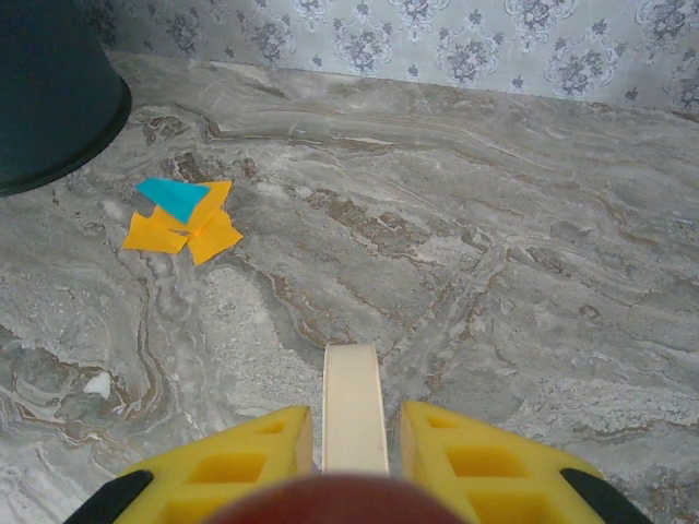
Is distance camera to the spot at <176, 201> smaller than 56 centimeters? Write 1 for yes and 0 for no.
1
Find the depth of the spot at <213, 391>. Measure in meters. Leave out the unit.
0.309
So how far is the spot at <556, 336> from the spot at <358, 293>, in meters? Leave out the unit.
0.154
